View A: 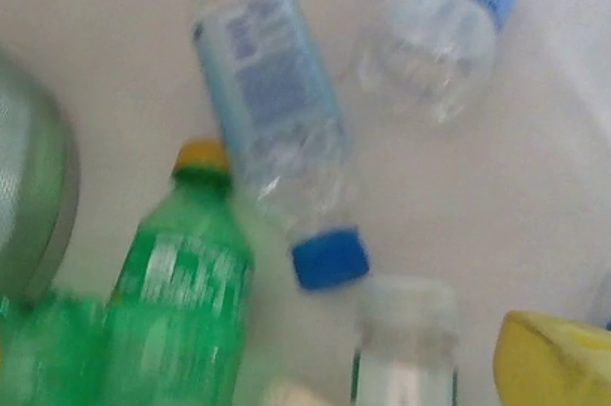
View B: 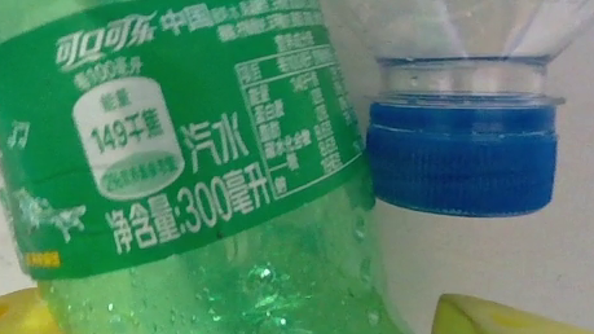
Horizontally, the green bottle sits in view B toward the left.
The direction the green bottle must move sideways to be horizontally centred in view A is right.
